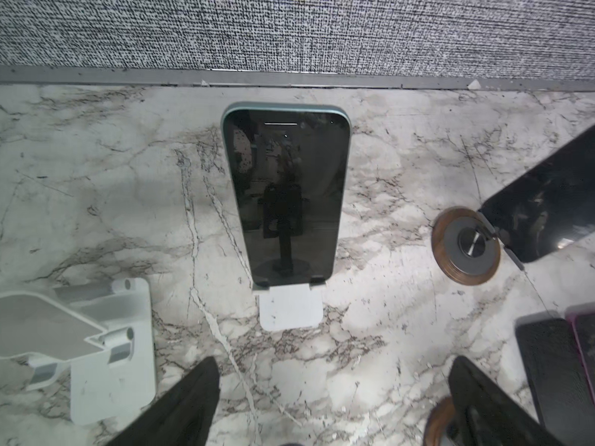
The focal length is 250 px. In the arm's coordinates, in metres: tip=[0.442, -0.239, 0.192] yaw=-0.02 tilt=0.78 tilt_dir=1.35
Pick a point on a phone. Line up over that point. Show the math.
Phone: at (286, 143)
Spot straight below the gripper: (298, 329)
Error right in the image ≈ -0.021 m
Error up in the image ≈ 0.103 m
Image right, in the arm's axes = (cos(yaw), sin(yaw)) = (cos(-0.02), sin(-0.02)) = (1.000, -0.020)
Image up, in the arm's axes = (-sin(yaw), cos(yaw)) = (0.020, 1.000)
Move = error right × image right + error up × image up = -0.021 × (1.000, -0.020) + 0.103 × (0.020, 1.000) = (-0.019, 0.103) m
Target = tip + move = (0.442, -0.239) + (-0.019, 0.103) = (0.423, -0.136) m
Distance to move = √((-0.019)² + 0.103²) = 0.105 m
Lined up before the move (within 0.02 m)? 0.105 ≥ 0.02, so no
